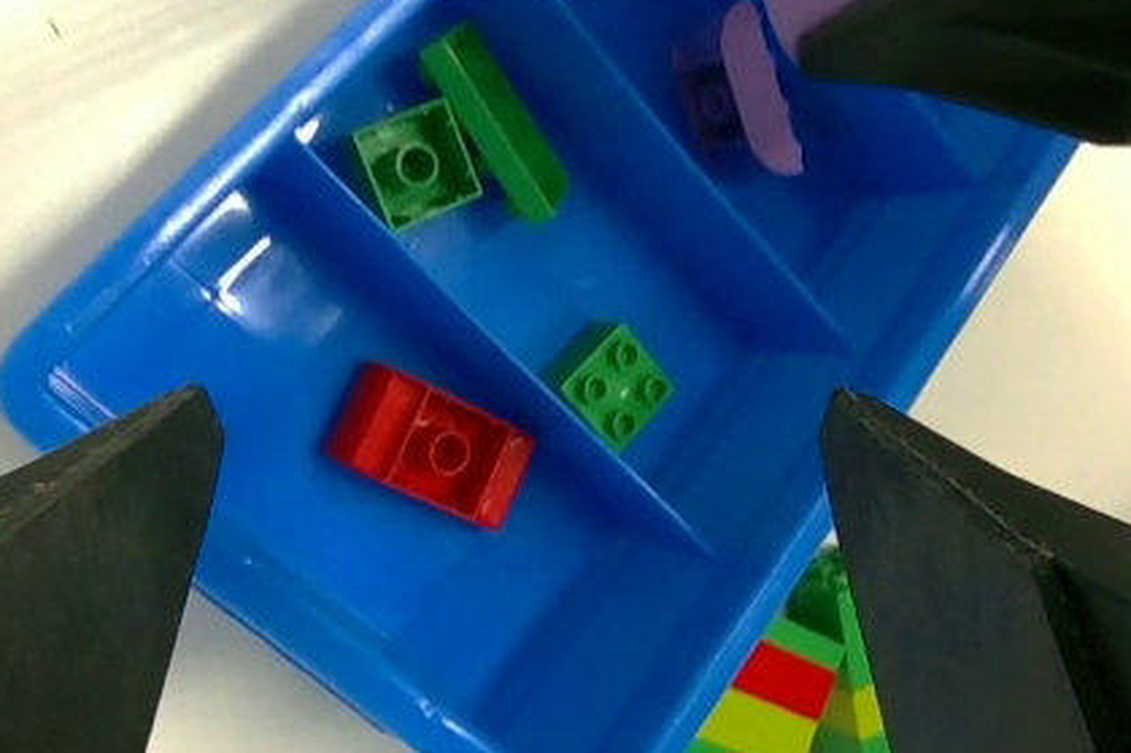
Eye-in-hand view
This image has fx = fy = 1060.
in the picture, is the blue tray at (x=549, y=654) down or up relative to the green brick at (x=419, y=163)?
down

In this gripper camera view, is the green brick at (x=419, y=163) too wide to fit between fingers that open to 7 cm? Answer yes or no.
no

